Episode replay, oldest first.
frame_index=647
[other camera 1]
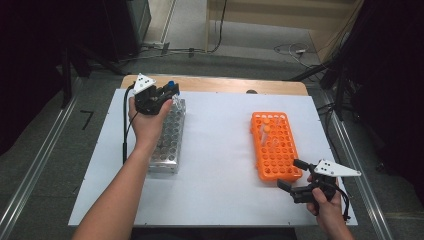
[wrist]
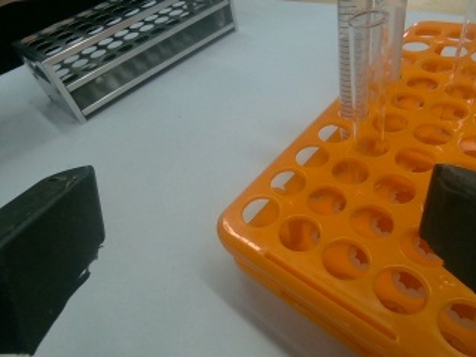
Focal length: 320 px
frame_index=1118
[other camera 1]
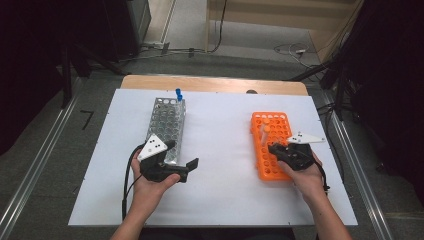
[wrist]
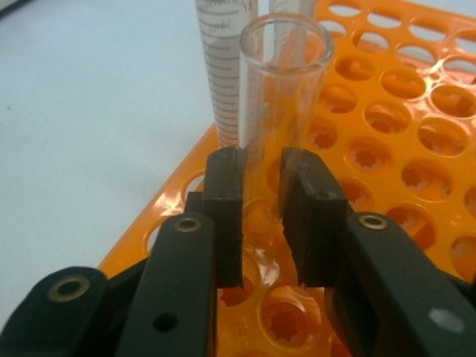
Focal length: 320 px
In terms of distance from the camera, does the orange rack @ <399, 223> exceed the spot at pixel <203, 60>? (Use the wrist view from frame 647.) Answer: No.
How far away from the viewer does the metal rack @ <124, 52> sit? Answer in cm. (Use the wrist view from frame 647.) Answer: 35.2
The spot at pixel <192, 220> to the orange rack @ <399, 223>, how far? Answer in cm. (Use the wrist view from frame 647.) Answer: 13.4
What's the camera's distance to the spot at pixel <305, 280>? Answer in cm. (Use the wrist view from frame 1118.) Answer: 8.0
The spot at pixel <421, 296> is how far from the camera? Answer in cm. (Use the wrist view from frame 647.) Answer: 12.1
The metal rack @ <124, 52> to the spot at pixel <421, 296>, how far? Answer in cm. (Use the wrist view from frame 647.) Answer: 35.2
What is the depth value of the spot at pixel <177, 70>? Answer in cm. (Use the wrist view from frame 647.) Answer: 39.2
